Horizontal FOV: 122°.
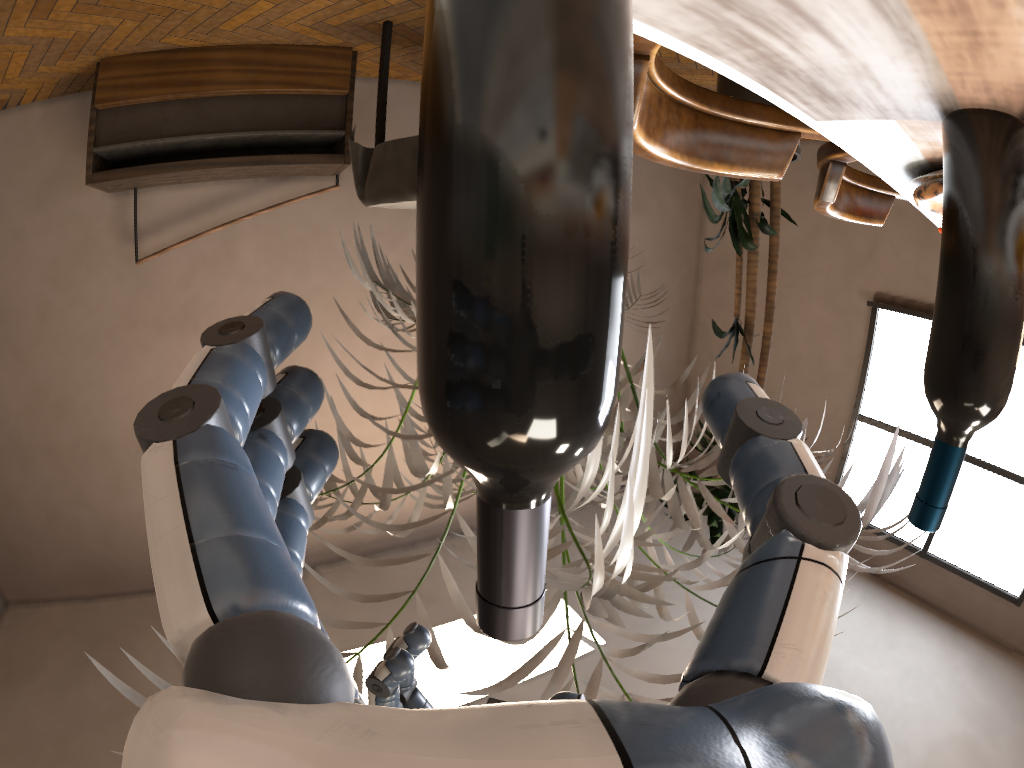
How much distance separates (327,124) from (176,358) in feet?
4.267

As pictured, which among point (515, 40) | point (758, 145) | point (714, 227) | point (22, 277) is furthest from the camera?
point (714, 227)

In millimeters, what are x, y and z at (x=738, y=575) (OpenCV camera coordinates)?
(42, 35, 77)

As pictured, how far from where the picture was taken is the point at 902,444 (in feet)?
7.190

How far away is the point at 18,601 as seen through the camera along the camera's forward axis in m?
1.564

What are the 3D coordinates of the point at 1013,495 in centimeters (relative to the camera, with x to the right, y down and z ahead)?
(274.1, 60.9, 152.9)

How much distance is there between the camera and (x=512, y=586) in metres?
0.185

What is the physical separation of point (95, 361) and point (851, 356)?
4.206 m

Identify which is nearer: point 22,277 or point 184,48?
point 184,48

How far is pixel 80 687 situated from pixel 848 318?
4718 millimetres

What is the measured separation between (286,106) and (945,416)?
2178mm

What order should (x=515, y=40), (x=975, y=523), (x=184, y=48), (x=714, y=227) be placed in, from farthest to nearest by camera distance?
1. (x=714, y=227)
2. (x=975, y=523)
3. (x=184, y=48)
4. (x=515, y=40)

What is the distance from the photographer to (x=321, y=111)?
1.678m

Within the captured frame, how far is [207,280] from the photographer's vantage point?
1.910 metres

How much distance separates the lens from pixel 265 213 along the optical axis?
77.39 inches

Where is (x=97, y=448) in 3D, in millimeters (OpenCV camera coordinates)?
(-2103, 327, 1776)

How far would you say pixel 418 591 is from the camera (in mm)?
2449

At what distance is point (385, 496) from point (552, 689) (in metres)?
0.600

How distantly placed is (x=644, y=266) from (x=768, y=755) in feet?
11.202

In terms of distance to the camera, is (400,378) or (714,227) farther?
(714,227)

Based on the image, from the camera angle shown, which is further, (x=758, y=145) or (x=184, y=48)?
(x=184, y=48)

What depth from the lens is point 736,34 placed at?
199 mm

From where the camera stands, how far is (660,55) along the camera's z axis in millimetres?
1632
